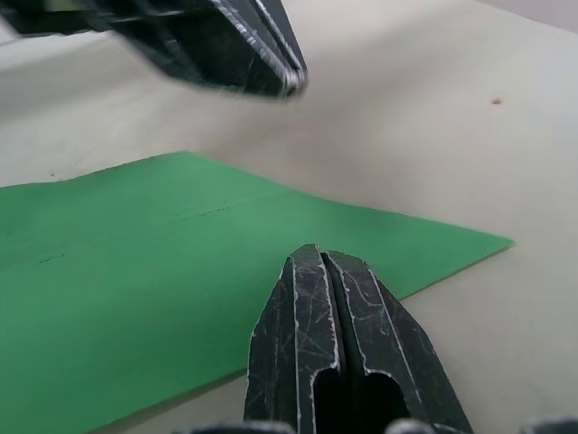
**What's the range from the camera to point [68, 179]?**
about 14.0 centimeters

**What's the distance to point [552, 347] from the camera position?**
about 8.5 centimeters

**depth of point [210, 265]**
about 10.7 centimeters

**Please report how much more distance separates the camera from point [345, 136] than from point [145, 263].**
about 2.6 centimeters

**Next, the distance between point [128, 380] and point [68, 179].**
about 8.4 centimeters

**please estimate depth for point [404, 206]**
about 11.5 centimeters

**Tell me how far into the scene point [128, 380] sits, measured from the camera.**
about 8.8 centimeters

